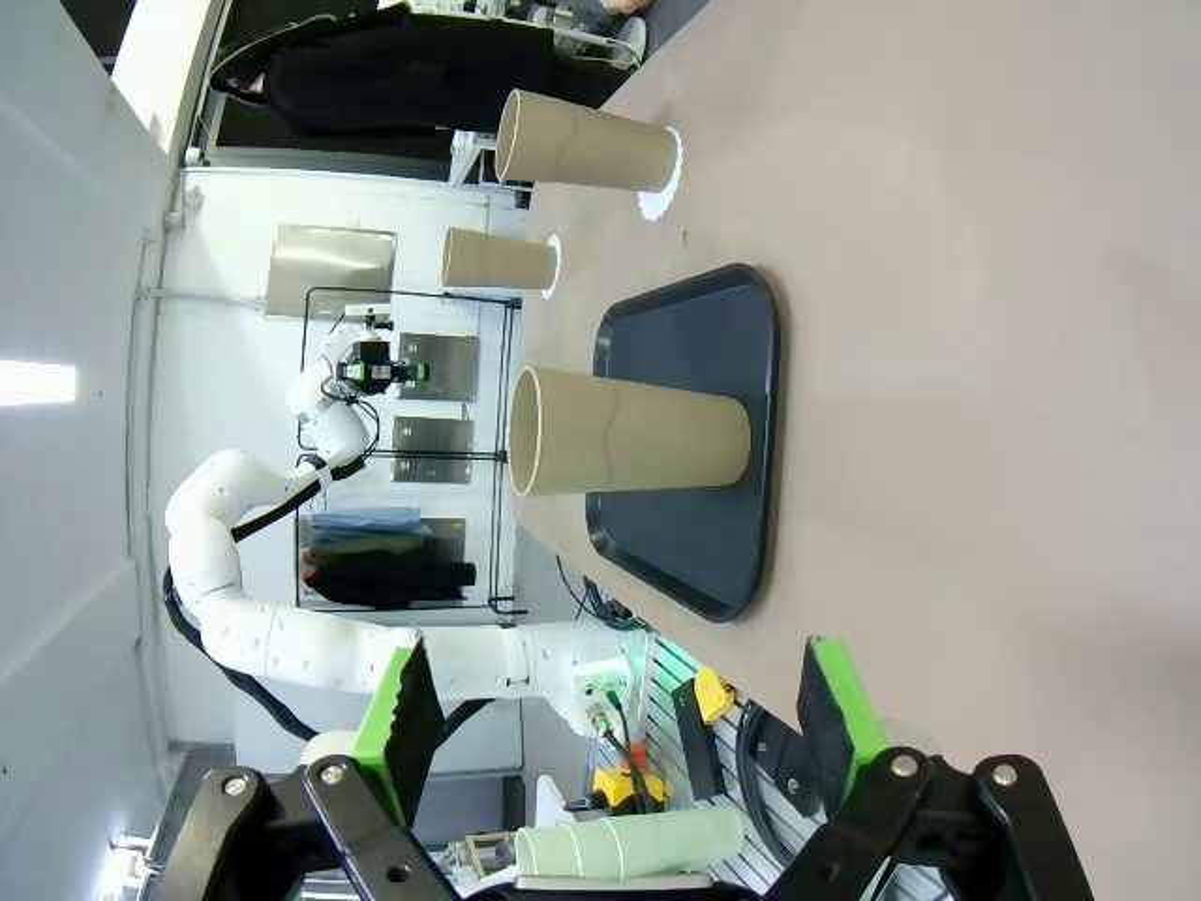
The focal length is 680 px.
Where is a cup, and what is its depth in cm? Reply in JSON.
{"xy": [586, 432], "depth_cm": 42.1}
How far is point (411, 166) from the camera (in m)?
4.13
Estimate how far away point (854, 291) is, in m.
0.38
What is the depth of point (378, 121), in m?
2.14
